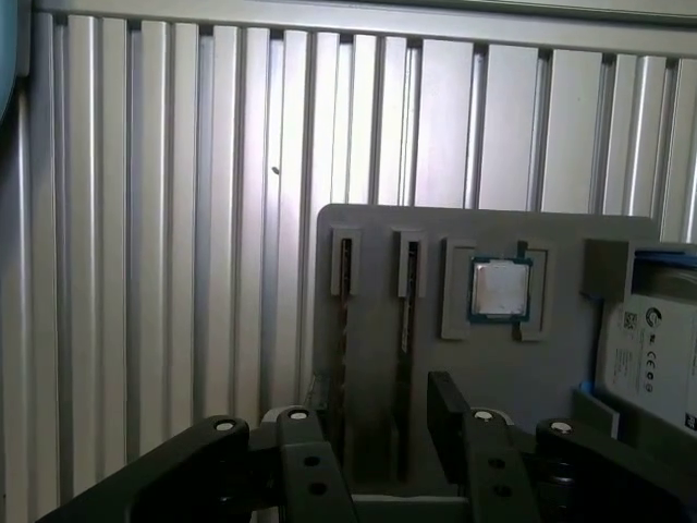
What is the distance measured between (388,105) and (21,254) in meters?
0.231

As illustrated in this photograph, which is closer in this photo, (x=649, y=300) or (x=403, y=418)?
(x=649, y=300)

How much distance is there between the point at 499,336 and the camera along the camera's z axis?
258 mm

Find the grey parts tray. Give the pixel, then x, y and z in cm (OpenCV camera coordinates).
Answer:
(370, 222), at (1.2, -2.5, 24.7)

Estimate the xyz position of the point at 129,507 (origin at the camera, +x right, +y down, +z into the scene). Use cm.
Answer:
(-3.8, 4.2, 7.4)

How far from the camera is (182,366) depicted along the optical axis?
258 mm

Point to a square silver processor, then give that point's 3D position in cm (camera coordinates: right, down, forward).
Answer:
(502,289), at (8.7, 1.3, 24.4)

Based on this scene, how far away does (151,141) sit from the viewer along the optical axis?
0.246 m

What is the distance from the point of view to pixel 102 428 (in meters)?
0.259

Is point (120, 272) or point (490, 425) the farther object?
point (120, 272)

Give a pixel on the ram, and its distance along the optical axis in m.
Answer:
(407, 311), 0.248 m

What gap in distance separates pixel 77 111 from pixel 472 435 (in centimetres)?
26.5

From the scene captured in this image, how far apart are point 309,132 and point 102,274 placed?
0.482ft

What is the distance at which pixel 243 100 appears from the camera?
24.7 cm

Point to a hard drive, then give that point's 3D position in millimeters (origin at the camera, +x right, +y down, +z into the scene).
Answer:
[655,350], at (154, 42, 214)

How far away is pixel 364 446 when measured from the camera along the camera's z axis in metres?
0.260

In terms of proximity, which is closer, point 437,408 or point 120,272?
point 437,408

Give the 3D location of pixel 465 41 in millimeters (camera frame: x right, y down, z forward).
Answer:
(68, -132, 250)

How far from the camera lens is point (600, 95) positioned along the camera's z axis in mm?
257

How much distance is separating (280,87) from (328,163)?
51mm

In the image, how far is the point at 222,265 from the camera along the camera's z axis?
10.00 inches
